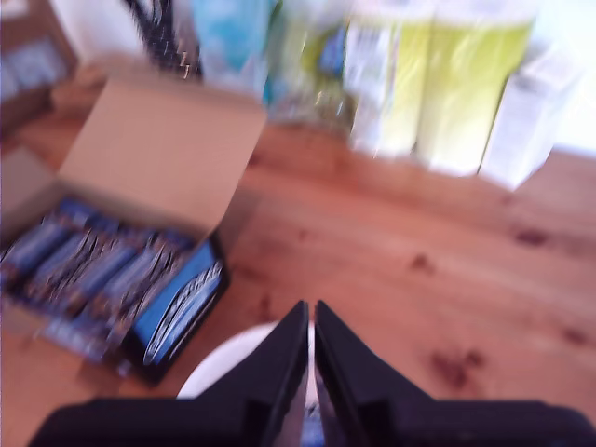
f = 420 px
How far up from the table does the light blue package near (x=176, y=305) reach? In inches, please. It stands 3.3 in high.
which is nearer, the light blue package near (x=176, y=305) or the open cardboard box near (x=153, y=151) The nearer one is the light blue package.
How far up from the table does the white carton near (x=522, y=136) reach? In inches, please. I'd say 6.0 in.
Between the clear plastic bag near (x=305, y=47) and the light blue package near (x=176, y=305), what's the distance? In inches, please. Close to 17.8 in.
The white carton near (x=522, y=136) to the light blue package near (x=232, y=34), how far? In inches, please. That's roughly 17.6 in.
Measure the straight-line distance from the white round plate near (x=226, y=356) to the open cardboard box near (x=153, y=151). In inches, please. 9.6 in or so.
